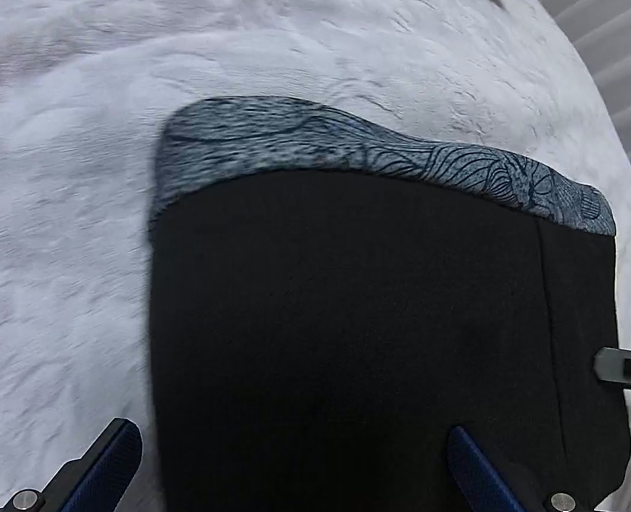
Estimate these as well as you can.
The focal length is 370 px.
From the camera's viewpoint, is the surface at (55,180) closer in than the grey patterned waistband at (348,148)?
yes
